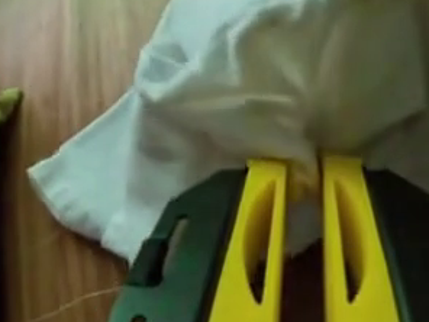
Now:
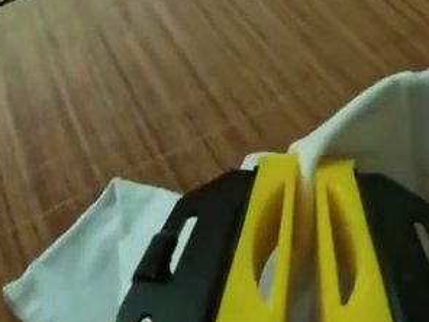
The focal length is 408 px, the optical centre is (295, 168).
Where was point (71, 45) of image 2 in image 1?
out of view
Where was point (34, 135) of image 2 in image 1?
[139, 3]
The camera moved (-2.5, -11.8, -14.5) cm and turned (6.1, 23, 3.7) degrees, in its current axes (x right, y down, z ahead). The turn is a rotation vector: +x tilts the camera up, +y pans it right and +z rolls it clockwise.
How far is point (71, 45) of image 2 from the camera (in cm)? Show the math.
In image 1: out of view, so can't triangulate
Depth by eye ≈ 69.6 cm
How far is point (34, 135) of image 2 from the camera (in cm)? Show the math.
In image 1: (139, 3)
Lens distortion: too large to triangulate
Depth by eye ≈ 59.0 cm
